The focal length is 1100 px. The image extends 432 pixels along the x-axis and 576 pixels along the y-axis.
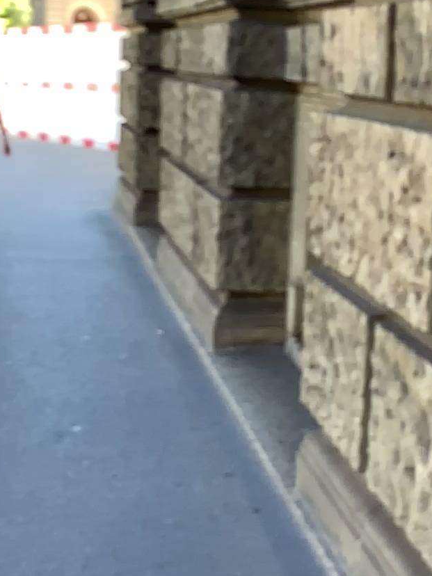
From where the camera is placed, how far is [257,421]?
171 inches

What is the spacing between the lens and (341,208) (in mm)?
3105

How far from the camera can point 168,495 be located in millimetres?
3698

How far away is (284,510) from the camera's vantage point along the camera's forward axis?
3.57 m

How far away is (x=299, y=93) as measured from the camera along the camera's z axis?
4.73 metres
